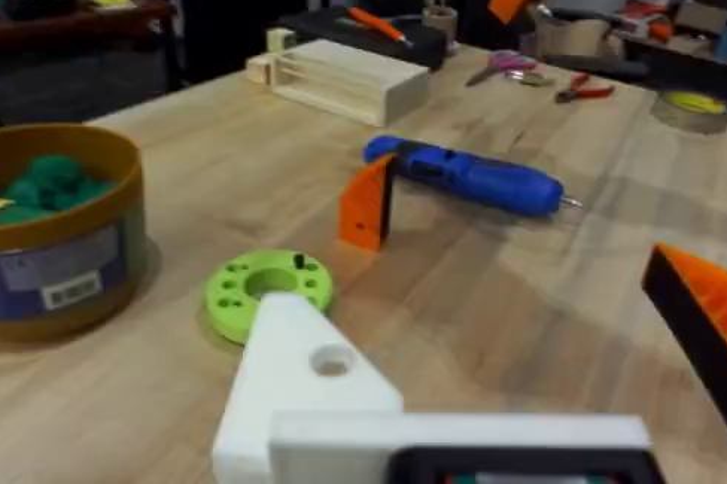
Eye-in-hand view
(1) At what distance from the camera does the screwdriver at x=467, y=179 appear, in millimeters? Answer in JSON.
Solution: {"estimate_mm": 526}
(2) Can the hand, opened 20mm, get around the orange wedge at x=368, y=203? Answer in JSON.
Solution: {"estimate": false}
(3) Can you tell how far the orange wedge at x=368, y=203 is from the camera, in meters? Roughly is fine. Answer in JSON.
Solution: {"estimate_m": 0.44}
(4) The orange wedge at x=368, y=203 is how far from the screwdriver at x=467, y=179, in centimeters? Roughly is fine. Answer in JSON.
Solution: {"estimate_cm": 13}
